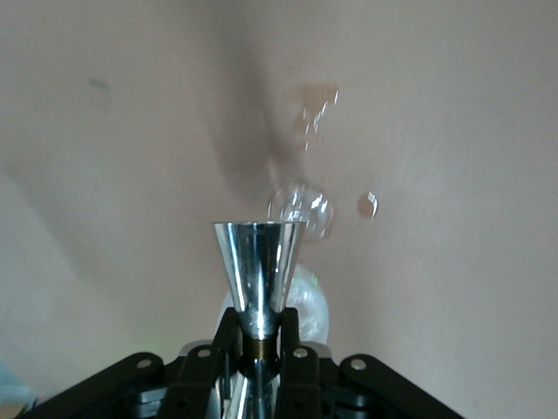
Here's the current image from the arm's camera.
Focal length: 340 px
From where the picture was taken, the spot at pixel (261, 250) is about 5.2 in away.
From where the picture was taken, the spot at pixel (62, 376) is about 25.5 in away.
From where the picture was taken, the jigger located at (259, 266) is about 5.2 in away.
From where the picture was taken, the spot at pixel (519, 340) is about 15.6 in away.
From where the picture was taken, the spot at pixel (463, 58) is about 10.1 in away.
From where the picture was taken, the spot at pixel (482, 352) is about 16.5 in away.
